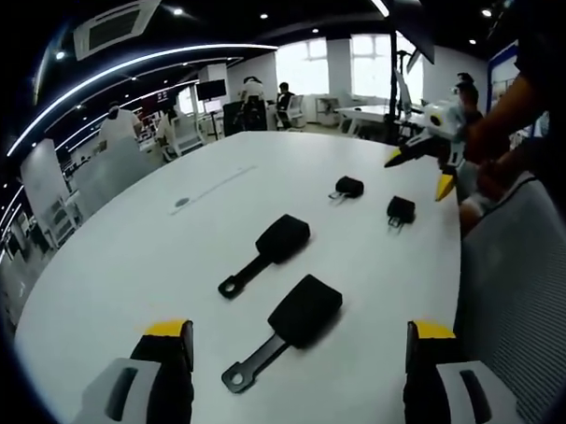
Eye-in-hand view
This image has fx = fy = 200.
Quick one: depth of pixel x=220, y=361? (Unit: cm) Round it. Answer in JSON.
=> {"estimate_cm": 16}
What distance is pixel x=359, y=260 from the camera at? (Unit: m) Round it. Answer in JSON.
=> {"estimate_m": 0.26}
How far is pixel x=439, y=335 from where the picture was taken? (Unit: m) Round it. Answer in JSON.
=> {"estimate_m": 0.06}
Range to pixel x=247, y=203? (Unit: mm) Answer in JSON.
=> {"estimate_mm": 426}
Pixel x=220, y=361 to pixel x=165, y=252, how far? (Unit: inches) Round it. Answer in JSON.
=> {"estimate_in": 9}
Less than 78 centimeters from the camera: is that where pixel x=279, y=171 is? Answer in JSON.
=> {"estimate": true}
